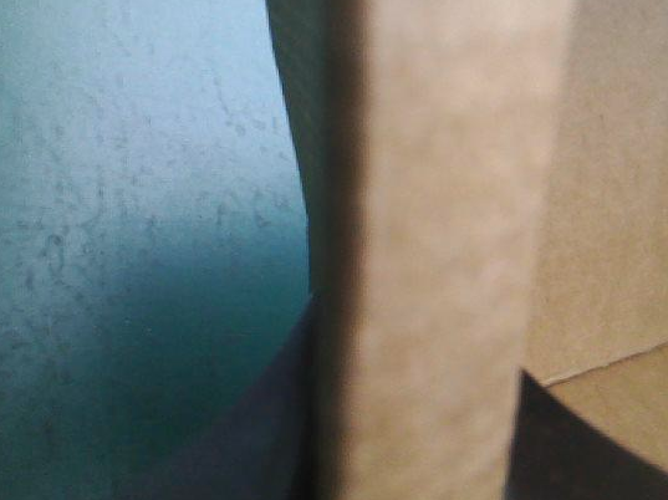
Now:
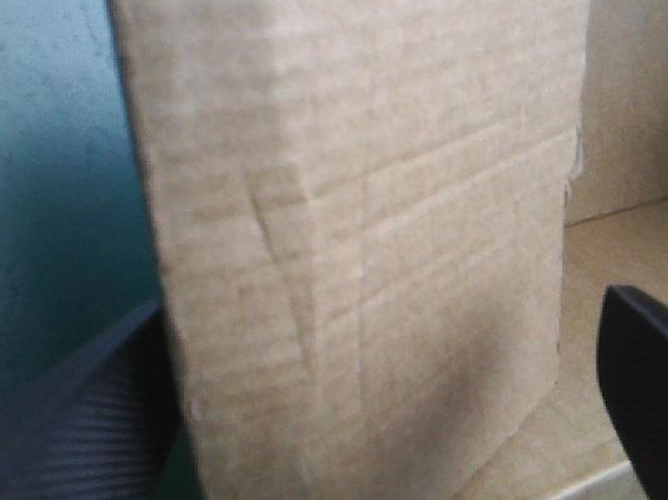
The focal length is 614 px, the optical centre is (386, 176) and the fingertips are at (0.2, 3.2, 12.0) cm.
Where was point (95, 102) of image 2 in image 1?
[225, 167]
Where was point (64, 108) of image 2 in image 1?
[199, 174]
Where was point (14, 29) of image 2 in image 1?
[158, 104]
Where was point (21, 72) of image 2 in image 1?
[164, 142]
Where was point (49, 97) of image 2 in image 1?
[187, 164]
